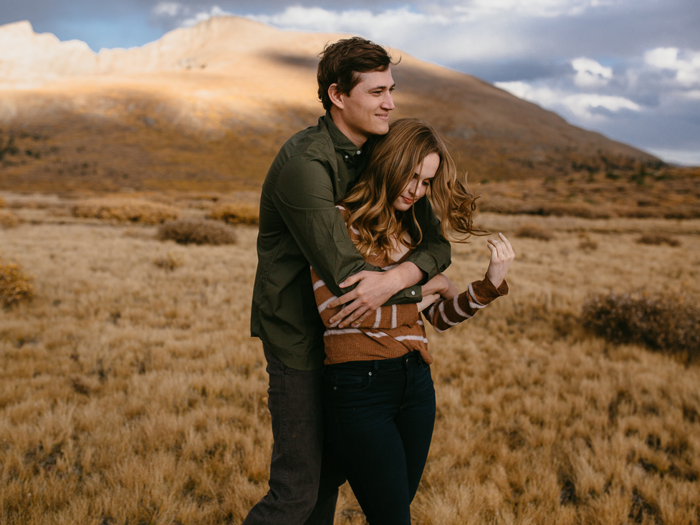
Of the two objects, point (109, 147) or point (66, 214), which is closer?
point (66, 214)

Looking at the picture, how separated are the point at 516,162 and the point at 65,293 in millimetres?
79458

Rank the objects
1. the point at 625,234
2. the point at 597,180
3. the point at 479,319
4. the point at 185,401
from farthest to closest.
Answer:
the point at 597,180
the point at 625,234
the point at 479,319
the point at 185,401

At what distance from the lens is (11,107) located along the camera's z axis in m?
73.9

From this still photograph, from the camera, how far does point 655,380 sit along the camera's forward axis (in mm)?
4592

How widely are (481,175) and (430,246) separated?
7540 centimetres

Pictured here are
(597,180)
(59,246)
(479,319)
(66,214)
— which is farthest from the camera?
(597,180)

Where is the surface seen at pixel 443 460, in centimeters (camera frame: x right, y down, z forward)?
(77, 161, 325)

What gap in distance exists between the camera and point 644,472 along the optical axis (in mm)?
3201

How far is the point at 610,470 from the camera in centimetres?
314

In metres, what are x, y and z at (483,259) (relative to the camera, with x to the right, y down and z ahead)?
(3.96, -0.09, 11.82)

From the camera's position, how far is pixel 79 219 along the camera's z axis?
18.2m

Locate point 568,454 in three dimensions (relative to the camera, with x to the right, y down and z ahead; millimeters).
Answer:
(1857, 1629, 3367)

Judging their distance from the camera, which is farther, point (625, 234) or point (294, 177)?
point (625, 234)

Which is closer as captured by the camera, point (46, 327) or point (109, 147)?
point (46, 327)

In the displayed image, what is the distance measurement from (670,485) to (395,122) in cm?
344

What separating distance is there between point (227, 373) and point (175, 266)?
5.55 m

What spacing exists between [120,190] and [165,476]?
48498mm

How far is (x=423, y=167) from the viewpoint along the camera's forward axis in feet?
5.60

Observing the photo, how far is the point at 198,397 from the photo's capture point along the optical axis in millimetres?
4150

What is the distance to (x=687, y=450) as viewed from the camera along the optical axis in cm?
340

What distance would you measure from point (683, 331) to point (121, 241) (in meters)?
13.6

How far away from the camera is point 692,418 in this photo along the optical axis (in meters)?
4.00
